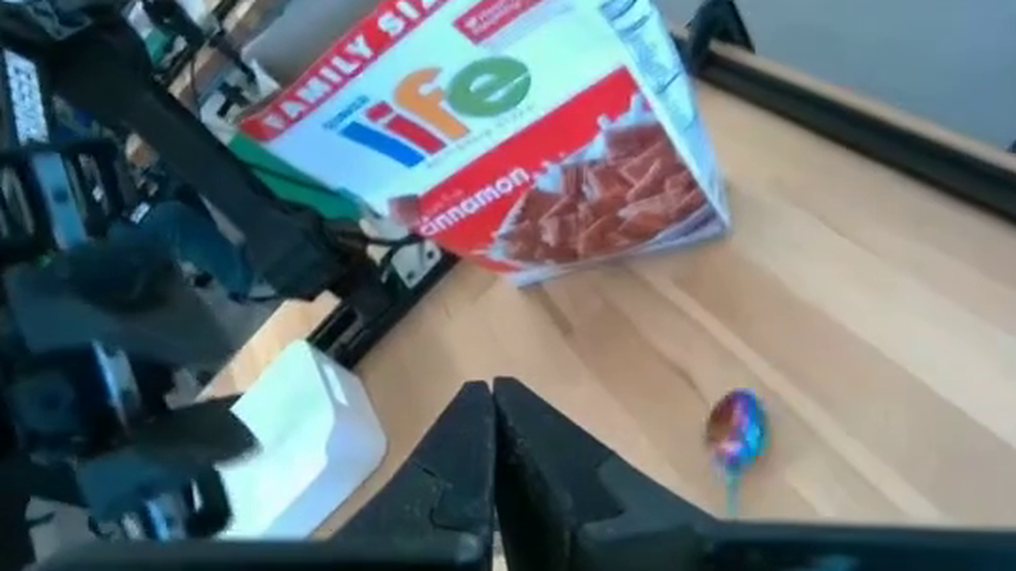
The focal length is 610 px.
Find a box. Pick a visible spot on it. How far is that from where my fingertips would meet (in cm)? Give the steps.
Where the fingertips would meet: at (481, 415), depth ~ 10.9 cm
Box: at (484, 104), depth ~ 37.3 cm
Ahead = object depth - fingertip depth = 37.3 - 10.9 = 26.4 cm
Right of the fingertips ~ 2.7 cm
Down from the fingertips ~ -14.4 cm
Distance = sqrt(ahead**2 + right**2 + down**2) = sqrt(26.4**2 + 2.7**2 + (-14.4)**2) = 30.2 cm
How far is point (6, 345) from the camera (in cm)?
23.9
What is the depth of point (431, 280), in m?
0.66
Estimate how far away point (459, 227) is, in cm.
47.8
